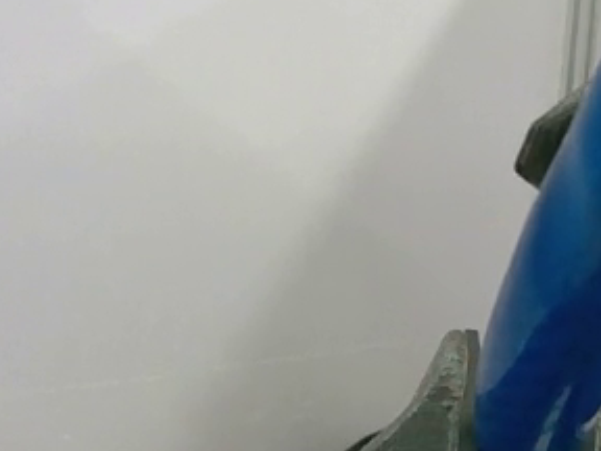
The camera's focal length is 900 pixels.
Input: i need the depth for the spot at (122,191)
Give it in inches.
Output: 31.3
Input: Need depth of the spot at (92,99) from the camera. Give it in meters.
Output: 0.775
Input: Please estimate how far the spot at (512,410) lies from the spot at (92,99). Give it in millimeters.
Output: 711
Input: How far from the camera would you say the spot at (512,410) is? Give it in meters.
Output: 0.097
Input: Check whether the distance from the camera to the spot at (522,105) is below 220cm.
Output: Yes
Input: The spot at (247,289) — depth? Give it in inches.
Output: 34.5
